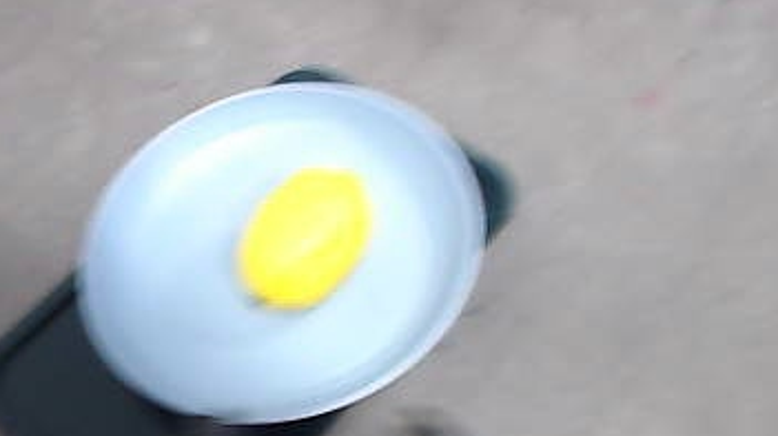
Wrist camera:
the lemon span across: 5.6 centimeters
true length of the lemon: 7.9 centimeters
